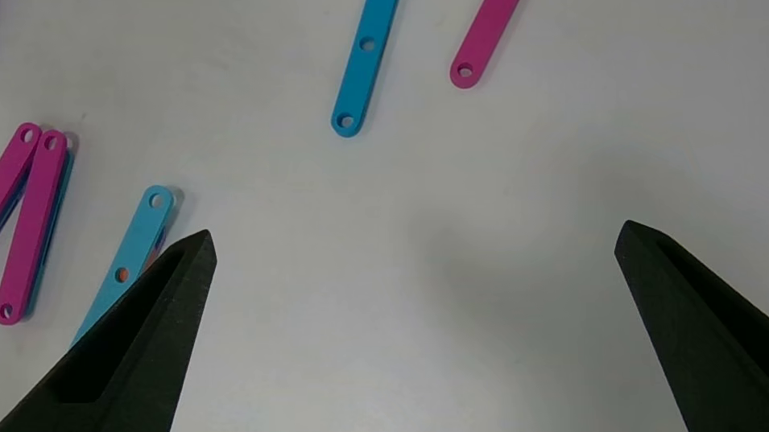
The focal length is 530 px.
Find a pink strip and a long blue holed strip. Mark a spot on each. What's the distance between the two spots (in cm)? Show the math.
Pink strip: at (51, 151), depth ~ 33.9 cm
Long blue holed strip: at (362, 77), depth ~ 31.4 cm
Offset across the image ~ 20.6 cm
Depth offset = 33.9 - 31.4 = 2.5 cm
Distance = sqrt(offset across the image**2 + depth offset**2) = sqrt(20.6**2 + 2.5**2) = 20.8 cm
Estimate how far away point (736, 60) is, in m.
0.285
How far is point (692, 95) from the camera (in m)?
0.286
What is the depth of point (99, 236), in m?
0.337
